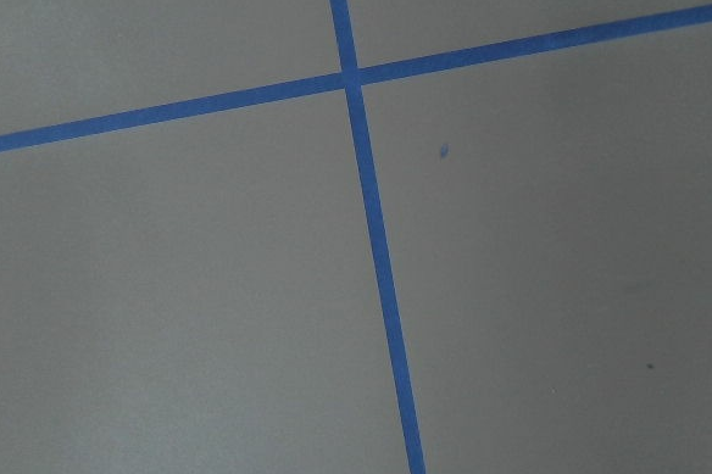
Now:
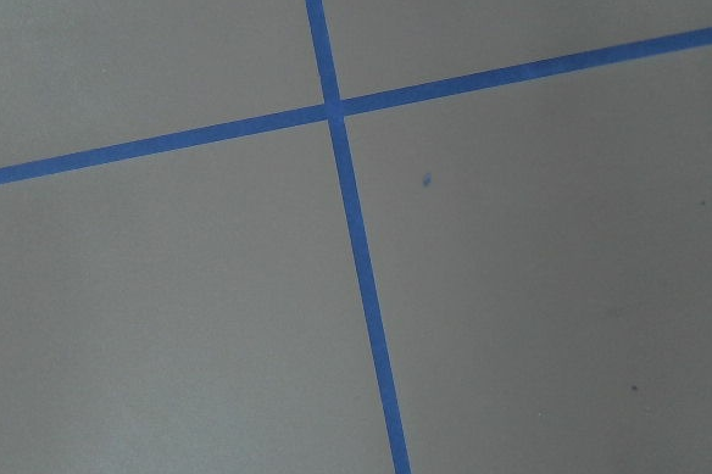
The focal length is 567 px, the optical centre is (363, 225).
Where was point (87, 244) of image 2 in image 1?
[98, 211]
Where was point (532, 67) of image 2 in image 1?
[553, 38]
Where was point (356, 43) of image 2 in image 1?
[375, 11]
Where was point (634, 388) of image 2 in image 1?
[652, 368]
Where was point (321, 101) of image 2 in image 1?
[338, 70]
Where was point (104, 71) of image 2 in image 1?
[119, 36]
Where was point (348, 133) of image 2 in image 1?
[365, 102]
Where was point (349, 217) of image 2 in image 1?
[364, 188]
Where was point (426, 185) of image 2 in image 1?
[443, 157]
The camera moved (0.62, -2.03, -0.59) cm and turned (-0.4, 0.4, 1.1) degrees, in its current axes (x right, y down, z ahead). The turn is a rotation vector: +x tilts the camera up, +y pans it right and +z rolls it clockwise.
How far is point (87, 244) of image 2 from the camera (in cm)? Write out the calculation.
Same point in image 1: (98, 211)
Lens distortion: small
Without the rotation = (98, 211) rotated by (0.4, -0.4, -1.1) degrees = (93, 212)
Shift in y = 212 - 244 = -32 px
Pixels from centre = 212 - 225 = -13 px
Depth = (focal length × move down - pixels from centre × move ahead) / shift = (567 × (-2.03) - (-13) × (-0.59)) / (-32) = (-1151.01 - 7.67) / (-32) = -1158.68 / (-32) = 36.2 cm
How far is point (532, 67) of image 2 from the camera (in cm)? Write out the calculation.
Same point in image 1: (553, 38)
Lens distortion: small
Without the rotation = (553, 38) rotated by (0.4, -0.4, -1.1) degrees = (545, 30)
Shift in y = 30 - 67 = -37 px
Pixels from centre = 30 - 225 = -195 px
Depth = (focal length × move down - pixels from centre × move ahead) / shift = (567 × (-2.03) - (-195) × (-0.59)) / (-37) = (-1151.01 - 115.05) / (-37) = -1266.06 / (-37) = 34.2 cm
